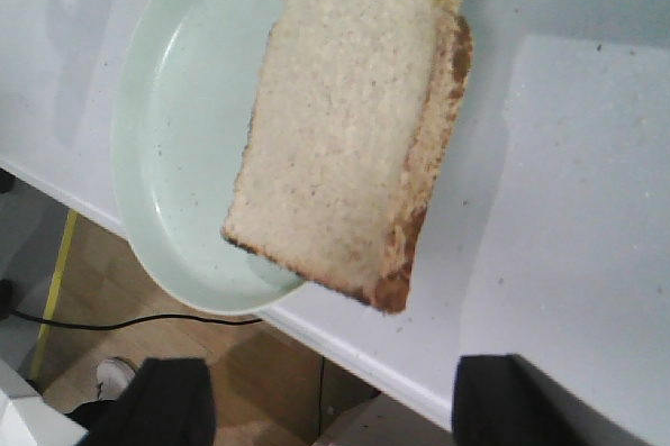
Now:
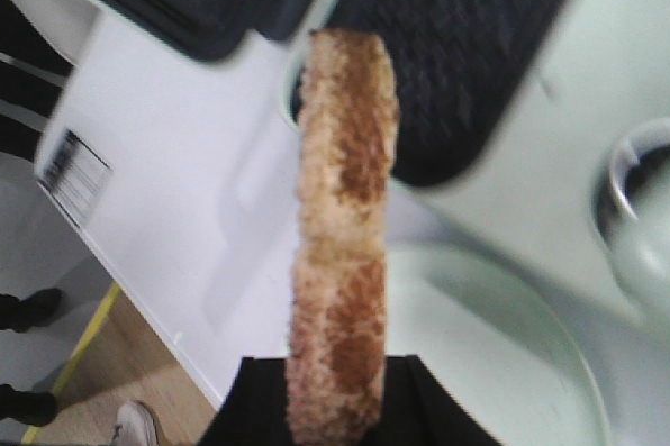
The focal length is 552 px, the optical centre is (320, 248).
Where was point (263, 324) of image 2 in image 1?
[110, 111]
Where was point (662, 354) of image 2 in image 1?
out of view
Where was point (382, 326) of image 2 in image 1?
moved
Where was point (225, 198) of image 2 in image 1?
[51, 12]
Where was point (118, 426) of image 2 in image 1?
[100, 384]
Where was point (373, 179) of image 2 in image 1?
moved
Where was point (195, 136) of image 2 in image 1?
out of view
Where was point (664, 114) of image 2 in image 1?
out of view
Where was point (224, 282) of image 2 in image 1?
[68, 93]
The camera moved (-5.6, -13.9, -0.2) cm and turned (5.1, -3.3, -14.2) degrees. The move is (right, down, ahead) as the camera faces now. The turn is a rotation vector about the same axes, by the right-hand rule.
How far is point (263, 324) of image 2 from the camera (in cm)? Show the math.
Same point in image 1: (110, 111)
Lens distortion: small
With the camera's turn undone = (110, 111) rotated by (-5.1, 3.3, 14.2) degrees = (182, 122)
Parallax in y = 122 - 324 = -202 px
Pixels from centre = 122 - 248 = -126 px
Depth = (focal length * move down - pixels from centre * move ahead) / parallax = (552 * (-13.9) - (-126) * (-0.2)) / (-202) = (-7672.8 - 25.2) / (-202) = -7698 / (-202) = 38.1 cm
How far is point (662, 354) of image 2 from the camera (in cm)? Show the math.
Same point in image 1: out of view, so can't triangulate
Depth: about 23.8 cm
